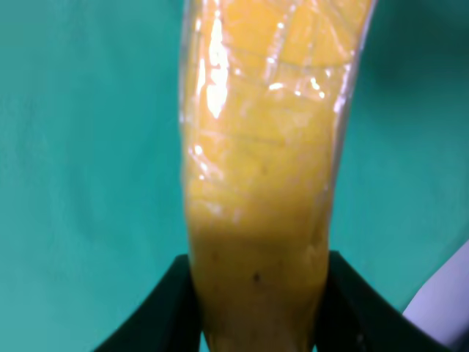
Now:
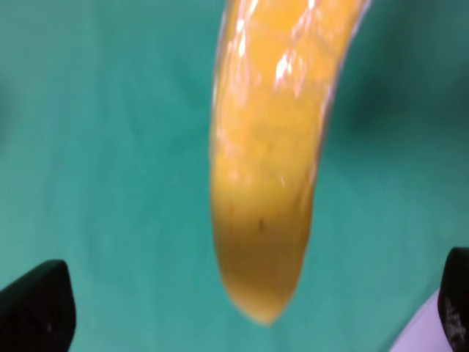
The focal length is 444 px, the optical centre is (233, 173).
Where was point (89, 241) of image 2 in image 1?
[78, 200]
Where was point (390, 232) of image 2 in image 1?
[422, 179]
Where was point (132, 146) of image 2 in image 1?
[117, 89]
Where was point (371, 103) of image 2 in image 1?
[405, 24]
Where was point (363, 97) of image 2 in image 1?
[395, 17]
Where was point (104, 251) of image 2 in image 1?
[96, 210]
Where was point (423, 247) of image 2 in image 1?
[459, 194]
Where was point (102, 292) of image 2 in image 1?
[98, 254]
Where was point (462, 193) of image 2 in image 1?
out of view
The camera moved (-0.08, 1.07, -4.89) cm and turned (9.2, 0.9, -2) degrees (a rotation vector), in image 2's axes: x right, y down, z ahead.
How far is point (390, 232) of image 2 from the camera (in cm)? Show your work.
Match in image 1: (422, 179)
Lens distortion: small
Corrected for the turn = (422, 179) rotated by (-9.2, -0.9, 2) degrees = (415, 257)
Parallax in x = 415 - 390 = 25 px
Pixels from centre = 415 - 233 = 182 px
Depth = (focal length * move right - pixels from centre * move ahead) / parallax = (444 * (-0.08) - 182 * (-4.89)) / 25 = (-35.52 - (-889.98)) / 25 = 854.46 / 25 = 34.2 cm
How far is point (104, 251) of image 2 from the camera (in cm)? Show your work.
Match in image 1: (96, 210)
Lens distortion: small
Corrected for the turn = (96, 210) rotated by (-9.2, -0.9, 2) degrees = (82, 279)
Parallax in y = 279 - 251 = 28 px
Pixels from centre = 279 - 173 = 106 px
Depth = (focal length * move down - pixels from centre * move ahead) / parallax = (444 * 1.07 - 106 * (-4.89)) / 28 = (475.08 - (-518.34)) / 28 = 993.42 / 28 = 35.5 cm
